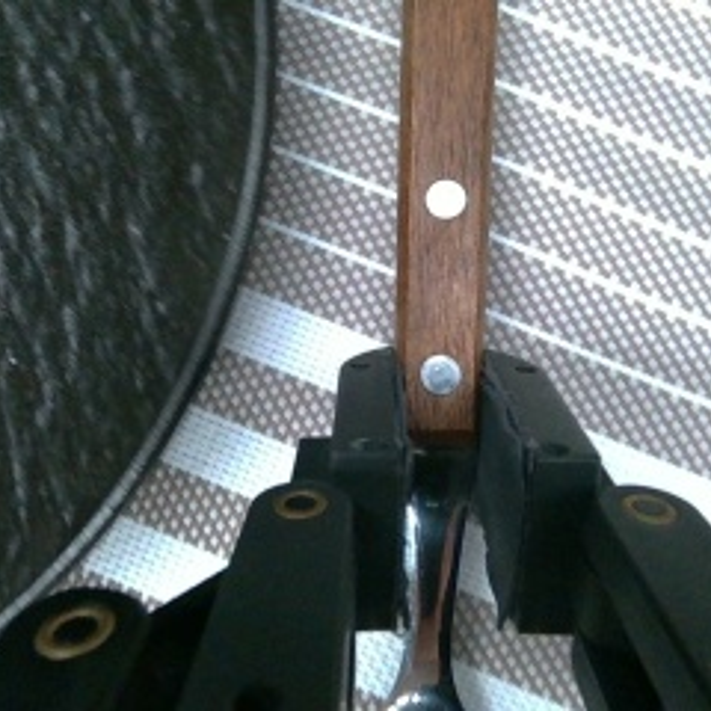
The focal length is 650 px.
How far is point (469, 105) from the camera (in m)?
0.084
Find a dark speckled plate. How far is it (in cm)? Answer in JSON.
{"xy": [4, 149], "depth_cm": 10.4}
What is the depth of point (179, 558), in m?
0.113
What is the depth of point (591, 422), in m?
0.111
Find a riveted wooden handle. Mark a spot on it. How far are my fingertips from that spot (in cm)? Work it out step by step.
Where the fingertips would meet: at (422, 405), depth ≈ 11.2 cm
Riveted wooden handle: at (463, 111), depth ≈ 8.4 cm
Forward = object depth − fingertip depth = 8.4 − 11.2 = -2.8 cm
Right of the fingertips ≈ 0.3 cm
Down from the fingertips ≈ -4.1 cm
Total distance = √(forward² + right² + down²) = √((-2.8)² + 0.3² + (-4.1)²) = 5.0 cm
